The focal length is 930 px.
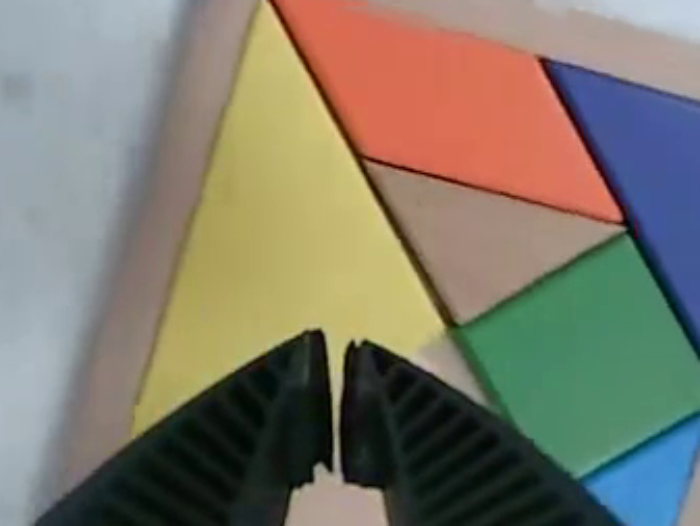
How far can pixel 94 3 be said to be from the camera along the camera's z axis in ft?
0.587

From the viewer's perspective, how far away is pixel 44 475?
0.180 meters

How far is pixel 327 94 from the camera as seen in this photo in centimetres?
17.1

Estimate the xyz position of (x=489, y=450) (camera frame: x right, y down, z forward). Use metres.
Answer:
(0.016, 0.021, 0.105)

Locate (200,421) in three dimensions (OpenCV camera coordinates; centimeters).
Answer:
(-1.8, 1.9, 11.2)

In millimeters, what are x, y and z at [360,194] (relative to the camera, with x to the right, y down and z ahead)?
(2, -13, 172)

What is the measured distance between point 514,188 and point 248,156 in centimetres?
4.9

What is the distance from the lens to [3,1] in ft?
0.592

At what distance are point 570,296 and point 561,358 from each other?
0.038 feet

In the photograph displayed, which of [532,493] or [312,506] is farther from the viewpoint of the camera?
[312,506]

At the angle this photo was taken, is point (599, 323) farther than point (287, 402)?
Yes

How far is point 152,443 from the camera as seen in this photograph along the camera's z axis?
10.7cm

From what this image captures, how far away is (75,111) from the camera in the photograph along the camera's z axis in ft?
0.590

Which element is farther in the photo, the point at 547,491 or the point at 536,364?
the point at 536,364

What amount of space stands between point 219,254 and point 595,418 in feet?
0.248

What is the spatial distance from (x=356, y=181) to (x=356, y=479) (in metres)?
0.066

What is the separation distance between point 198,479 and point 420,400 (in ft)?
0.095

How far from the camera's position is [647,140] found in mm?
171

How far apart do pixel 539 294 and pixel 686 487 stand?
45 millimetres

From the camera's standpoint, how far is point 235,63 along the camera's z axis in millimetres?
174

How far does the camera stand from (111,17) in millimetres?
179
